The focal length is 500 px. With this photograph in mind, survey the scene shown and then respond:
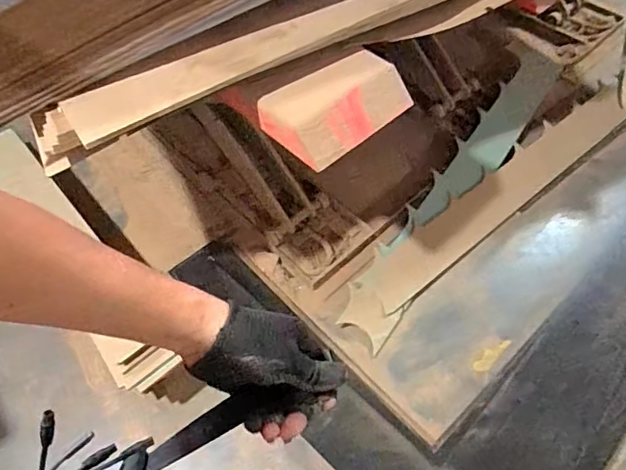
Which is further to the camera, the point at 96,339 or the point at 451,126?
the point at 451,126

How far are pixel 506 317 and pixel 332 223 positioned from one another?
24.83 inches

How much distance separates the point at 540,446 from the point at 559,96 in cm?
139.0

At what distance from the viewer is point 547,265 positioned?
162.6cm

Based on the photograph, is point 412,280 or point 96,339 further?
point 412,280

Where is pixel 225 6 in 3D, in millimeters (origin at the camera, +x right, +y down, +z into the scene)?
(-183, -476, 1044)

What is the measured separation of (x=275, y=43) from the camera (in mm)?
1136

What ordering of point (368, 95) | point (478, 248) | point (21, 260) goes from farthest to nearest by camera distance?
point (478, 248) → point (368, 95) → point (21, 260)

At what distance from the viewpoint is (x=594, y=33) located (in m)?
2.239

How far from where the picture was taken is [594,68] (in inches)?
82.75

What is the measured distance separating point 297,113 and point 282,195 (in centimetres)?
69.6

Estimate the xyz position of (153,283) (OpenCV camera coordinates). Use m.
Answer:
(-0.129, 0.039, 0.401)

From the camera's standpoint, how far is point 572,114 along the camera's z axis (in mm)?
1966

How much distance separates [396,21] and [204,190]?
902 millimetres

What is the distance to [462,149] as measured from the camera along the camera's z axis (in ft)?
6.109

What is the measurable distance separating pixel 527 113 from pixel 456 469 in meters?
1.345

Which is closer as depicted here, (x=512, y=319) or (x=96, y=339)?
(x=96, y=339)

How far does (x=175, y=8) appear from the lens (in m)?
1.000

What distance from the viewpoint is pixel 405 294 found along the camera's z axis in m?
1.575

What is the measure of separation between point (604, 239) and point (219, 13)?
54.46 inches

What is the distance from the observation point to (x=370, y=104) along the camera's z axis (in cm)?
112.8

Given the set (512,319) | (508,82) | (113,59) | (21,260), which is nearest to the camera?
(21,260)

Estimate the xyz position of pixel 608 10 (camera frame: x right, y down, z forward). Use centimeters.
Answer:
(135.3, -102.8, 232.0)
